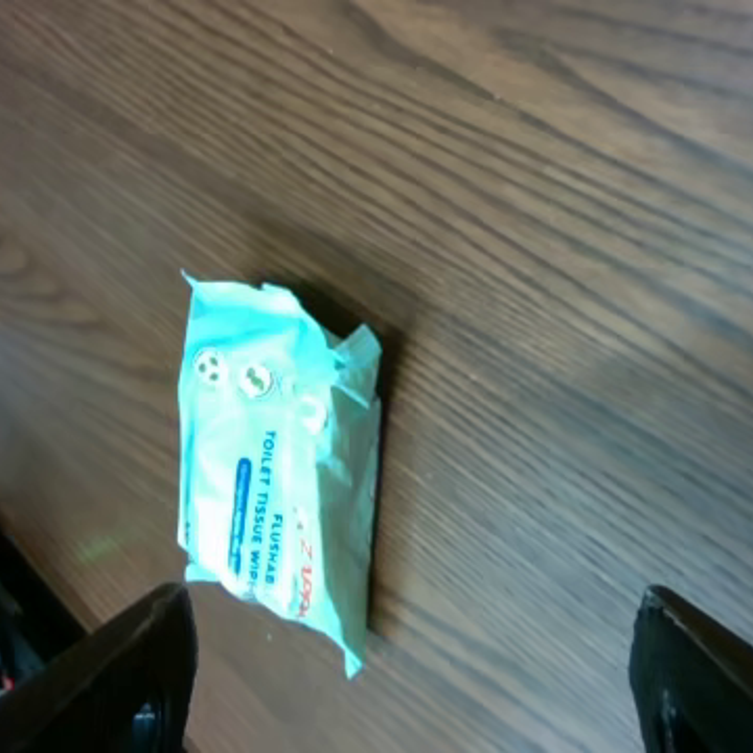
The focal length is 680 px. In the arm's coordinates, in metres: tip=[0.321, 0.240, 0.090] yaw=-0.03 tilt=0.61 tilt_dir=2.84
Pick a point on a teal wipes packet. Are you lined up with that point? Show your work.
Teal wipes packet: pixel (279, 404)
Spot straight below the gripper: (625, 426)
Offset right in the picture ≈ -0.098 m
Offset up in the picture ≈ -0.007 m (measured parallel to the ground, though from here the point appears above the landing spot)
Picture right, in the arm's axes = (cos(yaw), sin(yaw)) = (cos(-0.03), sin(-0.03)) = (1.000, -0.030)
Picture up, in the arm's axes = (-sin(yaw), cos(yaw)) = (0.030, 1.000)
Move = offset right × picture right + offset up × picture up = -0.098 × (1.000, -0.030) + (-0.007) × (0.030, 1.000) = (-0.098, -0.004) m
Target = tip + move = (0.321, 0.240) + (-0.098, -0.004) = (0.223, 0.236) m
Distance to move = √((-0.098)² + (-0.004)²) = 0.098 m
Lined up (within 0.02 m)? 0.098 ≥ 0.02, so no
